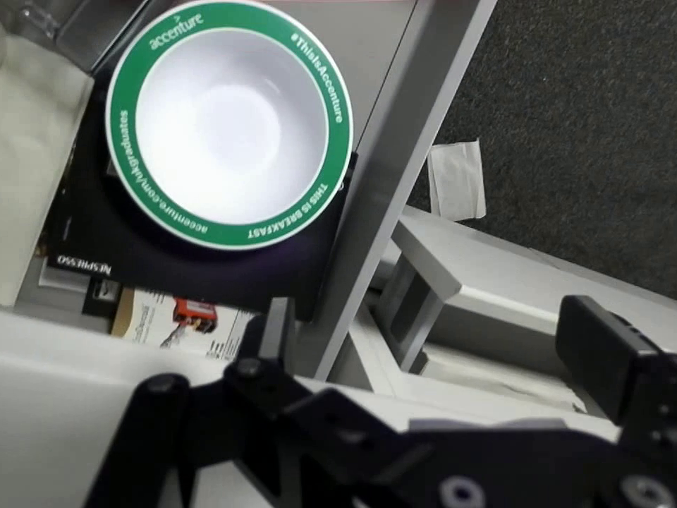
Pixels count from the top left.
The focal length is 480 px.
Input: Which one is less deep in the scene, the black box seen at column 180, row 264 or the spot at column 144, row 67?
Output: Of the black box seen at column 180, row 264 and the spot at column 144, row 67, the lower depth value goes to the spot at column 144, row 67.
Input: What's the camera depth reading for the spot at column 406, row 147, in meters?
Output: In this image, the depth of the spot at column 406, row 147 is roughly 0.357 m.
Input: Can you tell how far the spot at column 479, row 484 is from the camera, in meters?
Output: The camera depth at the spot at column 479, row 484 is 0.073 m.
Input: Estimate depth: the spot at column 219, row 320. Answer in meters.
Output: In camera coordinates, the spot at column 219, row 320 has a depth of 0.405 m.
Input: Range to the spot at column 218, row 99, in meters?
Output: Relative to the camera, the spot at column 218, row 99 sits at a depth of 0.337 m.
